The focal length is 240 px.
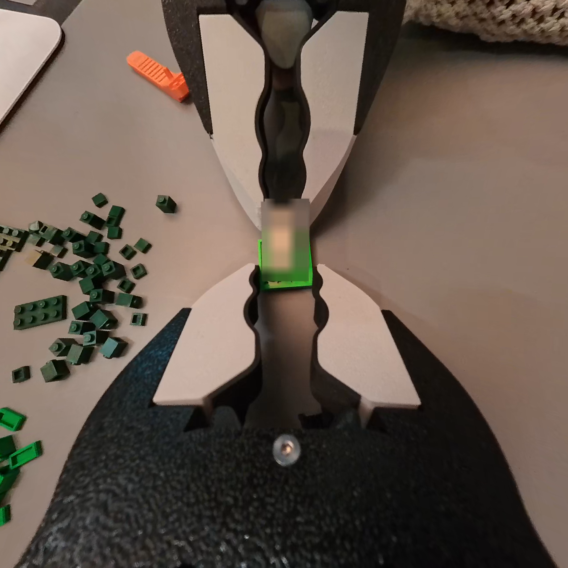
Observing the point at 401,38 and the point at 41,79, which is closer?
the point at 401,38

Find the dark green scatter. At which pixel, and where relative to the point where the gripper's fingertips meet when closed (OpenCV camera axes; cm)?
(89, 276), offset (-12.3, 0.4, 0.7)

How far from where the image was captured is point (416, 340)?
0.264 ft

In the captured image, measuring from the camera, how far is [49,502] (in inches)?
5.09

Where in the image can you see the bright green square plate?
[285,285]

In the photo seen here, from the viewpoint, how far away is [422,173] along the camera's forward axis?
160 millimetres

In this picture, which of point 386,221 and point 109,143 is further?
point 109,143

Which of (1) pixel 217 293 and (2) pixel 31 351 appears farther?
(2) pixel 31 351

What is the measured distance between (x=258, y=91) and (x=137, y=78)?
171 mm

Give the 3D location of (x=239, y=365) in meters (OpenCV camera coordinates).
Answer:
(-0.013, 0.024, 0.071)

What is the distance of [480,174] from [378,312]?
14.0 cm

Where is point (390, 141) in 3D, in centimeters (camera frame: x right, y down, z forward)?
(7.5, -10.0, 16.8)

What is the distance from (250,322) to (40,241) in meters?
0.17

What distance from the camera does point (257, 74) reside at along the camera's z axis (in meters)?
0.10

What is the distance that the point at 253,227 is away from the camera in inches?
6.31

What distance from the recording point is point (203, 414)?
0.207 ft

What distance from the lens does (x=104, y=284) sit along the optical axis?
0.16 meters

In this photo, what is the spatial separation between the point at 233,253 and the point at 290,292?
46 millimetres

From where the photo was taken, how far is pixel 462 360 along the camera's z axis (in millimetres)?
131
